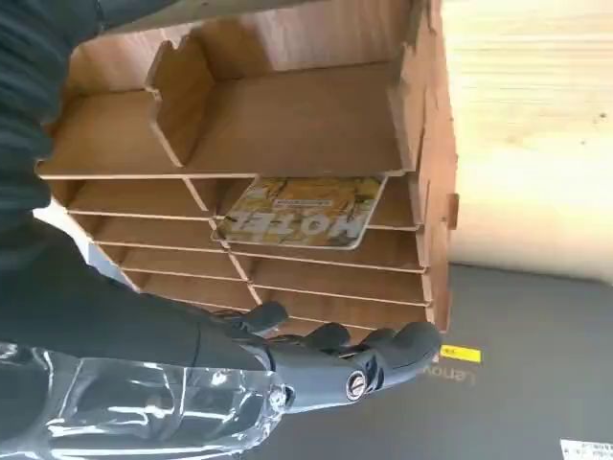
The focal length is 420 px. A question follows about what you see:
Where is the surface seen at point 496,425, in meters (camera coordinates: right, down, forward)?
(0.163, 0.168, 0.342)

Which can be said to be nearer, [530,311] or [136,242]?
[136,242]

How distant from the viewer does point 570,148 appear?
21.8 cm

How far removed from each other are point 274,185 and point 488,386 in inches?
12.48

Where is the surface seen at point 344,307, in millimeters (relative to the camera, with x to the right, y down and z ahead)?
(20, 41, 219)

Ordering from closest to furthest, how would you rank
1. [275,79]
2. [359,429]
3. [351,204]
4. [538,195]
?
[351,204] → [275,79] → [538,195] → [359,429]

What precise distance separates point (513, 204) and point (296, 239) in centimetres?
22.7

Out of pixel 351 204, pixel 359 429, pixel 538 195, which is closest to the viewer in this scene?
pixel 351 204

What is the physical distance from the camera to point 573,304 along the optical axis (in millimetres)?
386

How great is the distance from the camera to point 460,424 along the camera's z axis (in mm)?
349

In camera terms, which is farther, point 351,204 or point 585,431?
point 585,431

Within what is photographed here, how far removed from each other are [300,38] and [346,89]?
26 millimetres

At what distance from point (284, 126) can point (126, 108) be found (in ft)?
0.298

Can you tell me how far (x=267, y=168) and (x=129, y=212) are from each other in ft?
0.299

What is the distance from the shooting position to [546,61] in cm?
17.1

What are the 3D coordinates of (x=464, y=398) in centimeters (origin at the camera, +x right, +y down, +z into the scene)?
(14.1, 15.1, 36.0)

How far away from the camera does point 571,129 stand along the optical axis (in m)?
0.205

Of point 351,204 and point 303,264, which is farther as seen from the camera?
point 303,264

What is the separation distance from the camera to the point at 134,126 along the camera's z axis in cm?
19.4

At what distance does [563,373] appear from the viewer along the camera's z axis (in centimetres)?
35.3

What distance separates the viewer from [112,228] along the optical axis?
242 mm

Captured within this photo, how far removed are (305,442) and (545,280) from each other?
284mm

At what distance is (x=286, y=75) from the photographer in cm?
17.3
